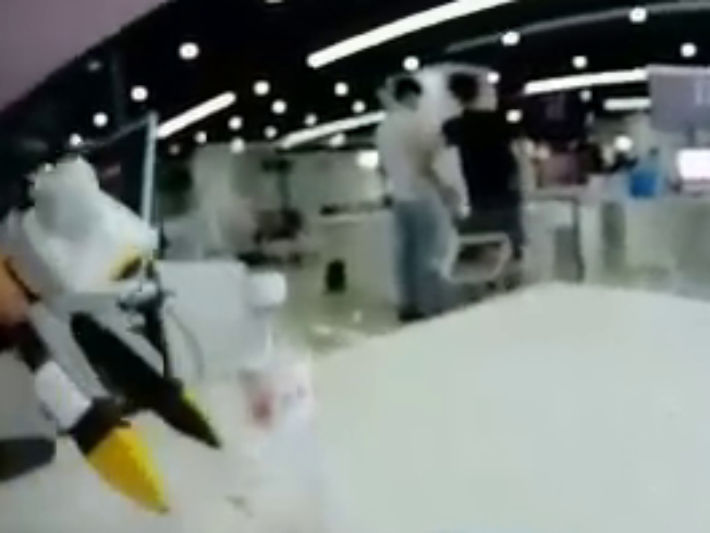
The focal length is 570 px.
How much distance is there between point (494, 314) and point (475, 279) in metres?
2.139

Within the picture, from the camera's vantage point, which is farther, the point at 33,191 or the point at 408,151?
the point at 408,151

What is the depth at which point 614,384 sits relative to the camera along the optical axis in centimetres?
60.4

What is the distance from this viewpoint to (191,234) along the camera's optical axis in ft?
16.808

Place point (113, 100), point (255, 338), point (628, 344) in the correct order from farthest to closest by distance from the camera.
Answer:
1. point (113, 100)
2. point (628, 344)
3. point (255, 338)

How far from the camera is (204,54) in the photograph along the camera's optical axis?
5175 mm

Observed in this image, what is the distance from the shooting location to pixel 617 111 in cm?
483.7

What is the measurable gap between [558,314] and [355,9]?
14.856 feet

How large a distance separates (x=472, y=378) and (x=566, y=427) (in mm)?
180

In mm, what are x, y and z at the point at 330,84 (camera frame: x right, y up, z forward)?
(-208, 1807, 5426)

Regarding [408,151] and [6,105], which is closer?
[6,105]

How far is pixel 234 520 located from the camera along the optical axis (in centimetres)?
31.7

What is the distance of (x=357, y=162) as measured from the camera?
5425mm

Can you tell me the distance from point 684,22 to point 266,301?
5.840m

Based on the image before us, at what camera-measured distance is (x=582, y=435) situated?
1.596 feet

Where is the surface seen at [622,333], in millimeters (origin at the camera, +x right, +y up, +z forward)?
(418, -89, 814)

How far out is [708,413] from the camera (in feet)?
1.605

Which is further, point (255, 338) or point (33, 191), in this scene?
point (255, 338)

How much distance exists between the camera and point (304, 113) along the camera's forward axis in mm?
5407

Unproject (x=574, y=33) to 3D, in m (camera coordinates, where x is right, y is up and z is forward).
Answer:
(2.243, 2.448, 5.194)

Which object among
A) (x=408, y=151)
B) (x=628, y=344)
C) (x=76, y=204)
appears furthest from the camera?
(x=408, y=151)

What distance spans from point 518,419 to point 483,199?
2.808 m

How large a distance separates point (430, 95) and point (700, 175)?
191.2 cm
